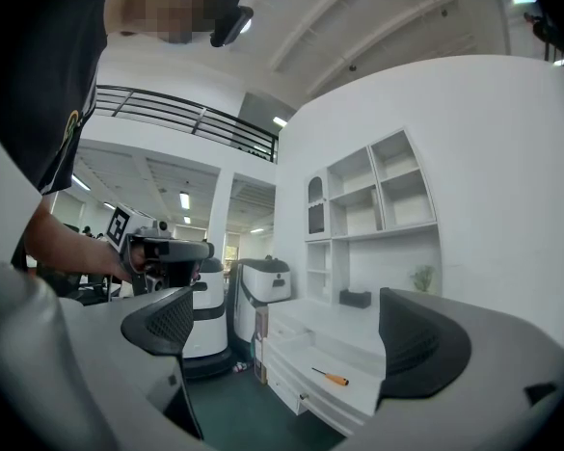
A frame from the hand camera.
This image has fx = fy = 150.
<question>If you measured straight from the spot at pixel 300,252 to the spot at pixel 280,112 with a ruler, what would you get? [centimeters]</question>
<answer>393</answer>
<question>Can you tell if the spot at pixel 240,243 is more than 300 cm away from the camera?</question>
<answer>Yes.</answer>
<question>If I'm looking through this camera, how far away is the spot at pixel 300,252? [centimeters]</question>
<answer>174</answer>
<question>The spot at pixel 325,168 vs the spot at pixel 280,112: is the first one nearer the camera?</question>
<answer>Yes.</answer>
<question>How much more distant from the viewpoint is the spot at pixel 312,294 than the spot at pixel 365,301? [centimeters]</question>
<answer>35</answer>
